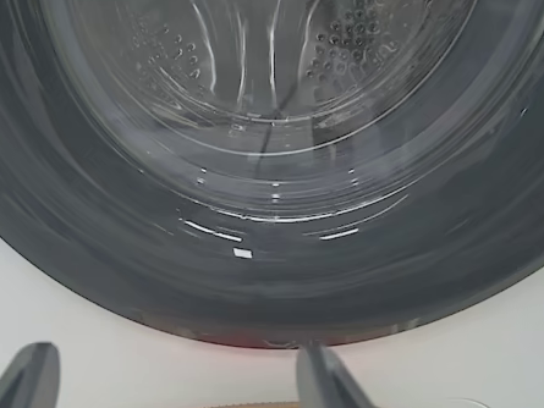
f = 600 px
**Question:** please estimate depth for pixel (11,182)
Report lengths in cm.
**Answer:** Approximately 37.8 centimeters

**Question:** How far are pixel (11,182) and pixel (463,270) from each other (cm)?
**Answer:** Approximately 29.9 centimeters

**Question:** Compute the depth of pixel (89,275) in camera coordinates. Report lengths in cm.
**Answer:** Approximately 40.3 centimeters

